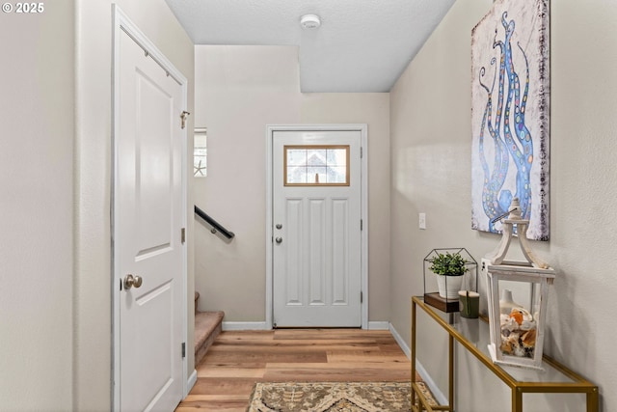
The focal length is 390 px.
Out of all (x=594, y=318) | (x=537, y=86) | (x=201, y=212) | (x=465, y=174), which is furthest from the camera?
(x=201, y=212)

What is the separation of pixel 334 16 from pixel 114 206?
164 centimetres

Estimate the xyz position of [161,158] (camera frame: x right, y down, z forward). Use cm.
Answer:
(-79, -25, 209)

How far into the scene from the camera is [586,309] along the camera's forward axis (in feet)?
3.70

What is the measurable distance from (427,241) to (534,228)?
50.8 inches

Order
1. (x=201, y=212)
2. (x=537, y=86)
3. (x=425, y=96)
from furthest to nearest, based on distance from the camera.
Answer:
(x=201, y=212)
(x=425, y=96)
(x=537, y=86)

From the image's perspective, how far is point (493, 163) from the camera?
1.63 metres

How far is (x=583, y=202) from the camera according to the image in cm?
114

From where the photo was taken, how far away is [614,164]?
40.4 inches

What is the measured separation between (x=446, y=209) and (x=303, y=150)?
1.90 meters

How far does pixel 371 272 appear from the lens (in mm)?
3850

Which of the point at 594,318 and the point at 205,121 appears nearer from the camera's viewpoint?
the point at 594,318

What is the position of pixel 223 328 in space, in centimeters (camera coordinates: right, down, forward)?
(-83, 119, 378)

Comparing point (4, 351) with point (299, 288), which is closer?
point (4, 351)

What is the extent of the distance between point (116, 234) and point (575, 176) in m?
1.64

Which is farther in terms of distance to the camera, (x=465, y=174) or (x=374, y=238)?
(x=374, y=238)

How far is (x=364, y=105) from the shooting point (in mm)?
3830

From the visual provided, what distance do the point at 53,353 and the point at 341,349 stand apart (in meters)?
2.41

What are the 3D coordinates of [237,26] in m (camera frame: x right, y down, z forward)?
(-0.44, -1.12, 2.41)

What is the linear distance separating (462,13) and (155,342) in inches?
92.0

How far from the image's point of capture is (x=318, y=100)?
3.83 metres

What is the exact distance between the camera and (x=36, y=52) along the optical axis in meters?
1.29

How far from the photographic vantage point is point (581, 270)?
1.15 metres
